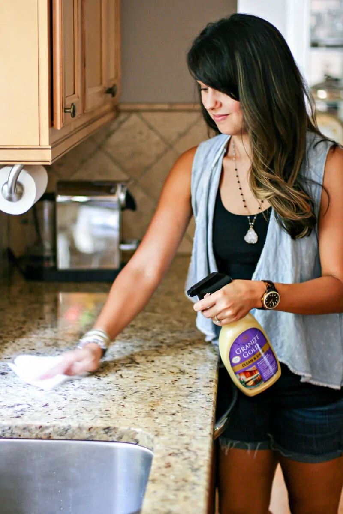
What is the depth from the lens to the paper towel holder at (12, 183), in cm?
221.3
